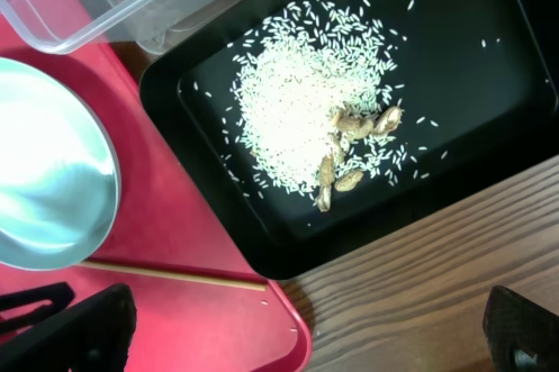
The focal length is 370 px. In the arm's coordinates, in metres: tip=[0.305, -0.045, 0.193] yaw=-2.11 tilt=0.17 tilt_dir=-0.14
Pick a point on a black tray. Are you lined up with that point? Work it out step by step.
Black tray: at (513, 94)
Where the gripper would land: (327, 145)
Gap right in the picture ~ 0.135 m
Gap up in the picture ~ 0.040 m
Picture right, in the arm's axes = (cos(yaw), sin(yaw)) = (cos(-2.11), sin(-2.11)) = (-0.513, -0.858)
Picture up, in the arm's axes = (-sin(yaw), cos(yaw)) = (0.858, -0.513)
Move = gap right * picture right + gap up * picture up = 0.135 * (-0.513, -0.858) + 0.040 * (0.858, -0.513) = (-0.035, -0.136) m
Target = tip + move = (0.305, -0.045) + (-0.035, -0.136) = (0.270, -0.181) m
Length of the move = sqrt((-0.035)**2 + (-0.136)**2) = 0.140 m
Lined up (within 0.02 m)? 0.140 >= 0.02, so no
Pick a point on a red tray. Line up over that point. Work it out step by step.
Red tray: at (216, 328)
Where the gripper would land: (327, 145)
Gap right in the picture ~ -0.106 m
Gap up in the picture ~ -0.187 m
Picture right, in the arm's axes = (cos(yaw), sin(yaw)) = (cos(-2.11), sin(-2.11)) = (-0.513, -0.858)
Picture up, in the arm's axes = (-sin(yaw), cos(yaw)) = (0.858, -0.513)
Move = gap right * picture right + gap up * picture up = -0.106 * (-0.513, -0.858) + (-0.187) * (0.858, -0.513) = (-0.106, 0.187) m
Target = tip + move = (0.305, -0.045) + (-0.106, 0.187) = (0.199, 0.142) m
Length of the move = sqrt((-0.106)**2 + 0.187**2) = 0.215 m
Already lined up (within 0.02 m)? 0.215 >= 0.02, so no
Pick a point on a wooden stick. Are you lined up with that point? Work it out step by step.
Wooden stick: at (93, 264)
Where the gripper would land: (327, 145)
Gap right in the picture ~ -0.219 m
Gap up in the picture ~ -0.122 m
Picture right, in the arm's axes = (cos(yaw), sin(yaw)) = (cos(-2.11), sin(-2.11)) = (-0.513, -0.858)
Picture up, in the arm's axes = (-sin(yaw), cos(yaw)) = (0.858, -0.513)
Move = gap right * picture right + gap up * picture up = -0.219 * (-0.513, -0.858) + (-0.122) * (0.858, -0.513) = (0.008, 0.250) m
Target = tip + move = (0.305, -0.045) + (0.008, 0.250) = (0.313, 0.205) m
Length of the move = sqrt(0.008**2 + 0.250**2) = 0.250 m
Lined up (within 0.02 m)? 0.250 >= 0.02, so no
